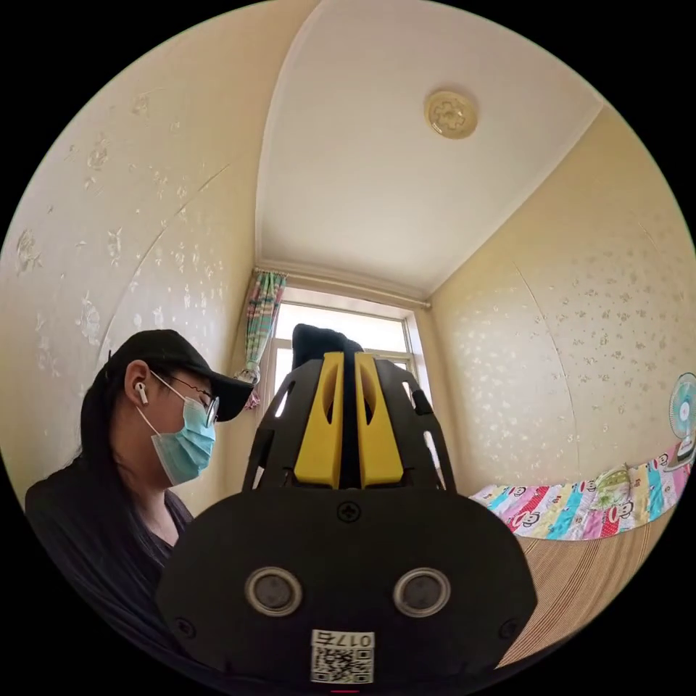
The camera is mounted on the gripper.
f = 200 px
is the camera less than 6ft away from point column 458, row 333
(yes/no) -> No
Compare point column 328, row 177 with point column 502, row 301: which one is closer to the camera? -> Point column 328, row 177
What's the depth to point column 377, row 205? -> 5.6ft
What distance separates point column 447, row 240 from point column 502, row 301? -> 3.1ft
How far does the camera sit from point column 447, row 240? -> 6.6ft
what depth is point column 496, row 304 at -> 6.0ft
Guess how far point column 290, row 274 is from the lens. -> 7.4ft
